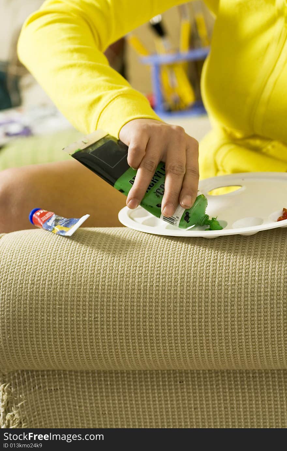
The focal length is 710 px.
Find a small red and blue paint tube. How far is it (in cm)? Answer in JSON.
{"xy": [55, 222], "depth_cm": 82.6}
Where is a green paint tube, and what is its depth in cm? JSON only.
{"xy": [124, 177], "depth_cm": 77.1}
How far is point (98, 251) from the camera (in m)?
0.77
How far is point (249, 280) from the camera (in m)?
0.72
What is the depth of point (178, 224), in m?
0.77
